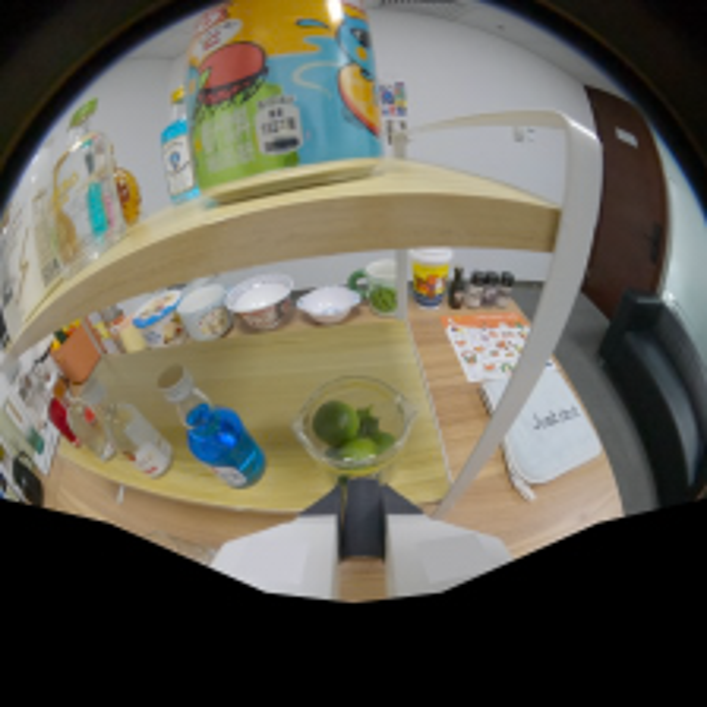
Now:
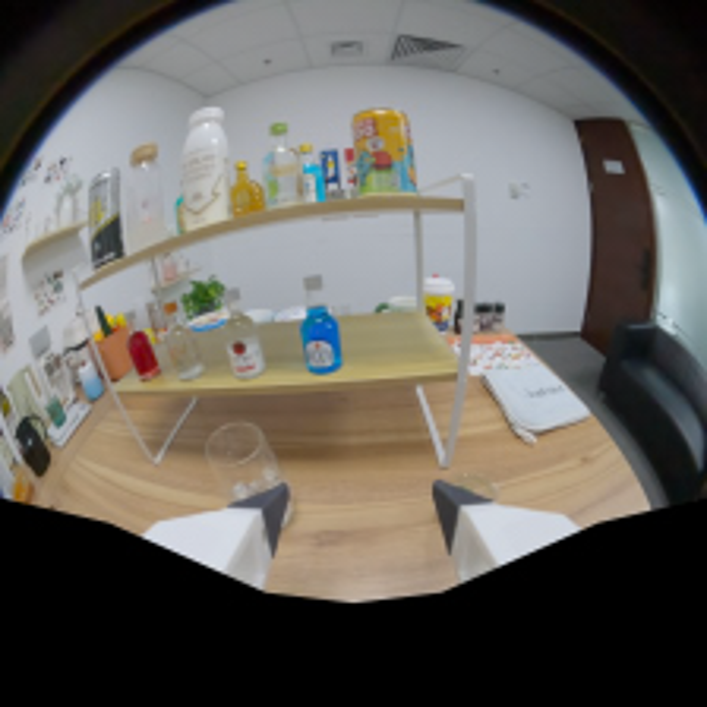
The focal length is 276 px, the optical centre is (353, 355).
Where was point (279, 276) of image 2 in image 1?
hidden
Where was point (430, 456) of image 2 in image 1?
hidden
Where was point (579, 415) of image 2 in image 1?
[589, 456]
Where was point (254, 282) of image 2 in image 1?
hidden
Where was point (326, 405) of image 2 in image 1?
hidden
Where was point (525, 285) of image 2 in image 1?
hidden
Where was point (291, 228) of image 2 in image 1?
hidden
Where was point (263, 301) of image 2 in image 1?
hidden
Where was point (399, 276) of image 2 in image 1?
hidden
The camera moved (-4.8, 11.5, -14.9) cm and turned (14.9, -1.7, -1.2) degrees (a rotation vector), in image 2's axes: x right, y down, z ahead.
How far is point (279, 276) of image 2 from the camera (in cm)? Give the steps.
Same point in image 1: hidden, so can't triangulate
Depth ≈ 202.0 cm
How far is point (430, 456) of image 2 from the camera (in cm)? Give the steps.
Same point in image 1: hidden, so can't triangulate
Depth ≈ 37.2 cm
